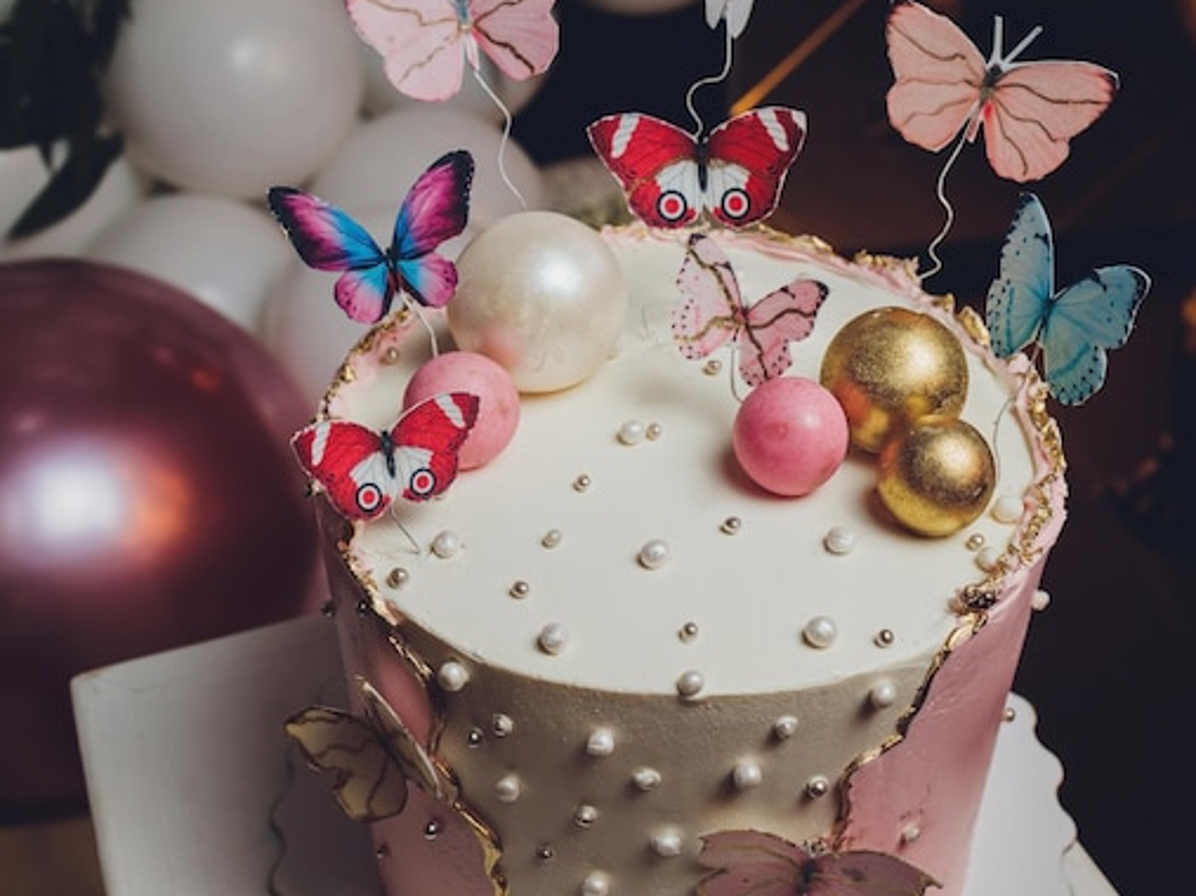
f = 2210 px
**Question:** How wide does the hand have to open to take the white pearl sphere seen at (539, 300)?
a) 2.5 cm b) 4.4 cm
**Answer:** b)

**Question:** Not the length, the width: how wide is the gold glitter sphere seen at (895, 373)?
a) 2.0 cm b) 3.4 cm
**Answer:** b)

**Question:** Judging by the image, how wide do you think the pastel cake topper seen at (987, 97) is?
a) 5.0 cm b) 2.7 cm
**Answer:** a)

**Question:** I need the width of the small pink sphere seen at (791, 435).
a) 1.6 cm b) 0.9 cm c) 2.7 cm
**Answer:** c)

**Question:** Straight-line distance, the gold glitter sphere seen at (895, 373) to the small pink sphere seen at (791, 435)?
a) 9.6 cm b) 5.9 cm c) 3.6 cm d) 15.6 cm
**Answer:** c)

